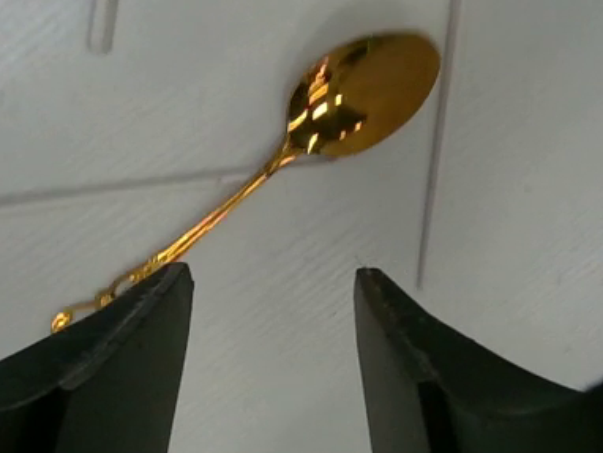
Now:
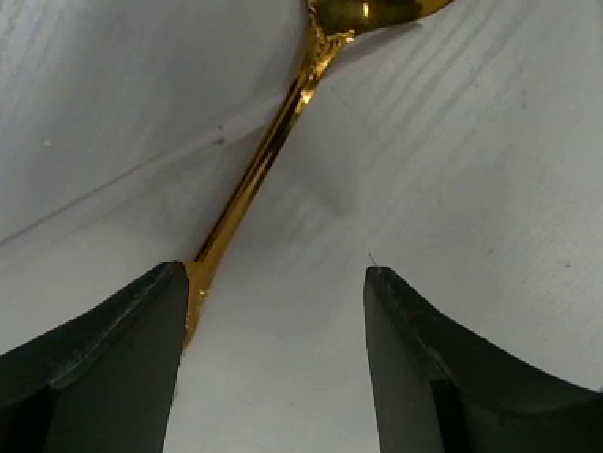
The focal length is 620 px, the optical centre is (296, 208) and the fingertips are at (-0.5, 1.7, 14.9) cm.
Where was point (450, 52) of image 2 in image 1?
[346, 184]
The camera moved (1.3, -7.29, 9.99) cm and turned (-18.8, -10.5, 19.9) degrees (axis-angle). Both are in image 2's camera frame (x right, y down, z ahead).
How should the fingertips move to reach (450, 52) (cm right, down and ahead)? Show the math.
Match in image 1: (346, 184)
Lens distortion: small
With the camera's turn undone = (346, 184) rotated by (18.8, 10.5, -19.9) degrees = (420, -70)
Disparity in y = -70 - 52 = -122 px
Pixels from centre = -70 - 208 = -278 px
Depth = (focal length * move down - pixels from centre * move ahead) / disparity = (620 * (-7.29) - (-278) * 9.99) / (-122) = (-4519.8 - (-2777.22)) / (-122) = -1742.58 / (-122) = 14.3 cm
Right of the camera = (x - centre x) * depth / focal length = (450 - 296) * 14.3 / 620 = 3.6 cm
Down from the camera = (y - centre y) * depth / focal length = (52 - 208) * 14.3 / 620 = -3.6 cm
From the fingertips = (right, down, depth) - fingertips = (3.6, -3.6, 14.3) - (-0.5, 1.7, 14.9) = (4.1, -5.3, -0.6) cm
Would closing now pinch that exact spot? no
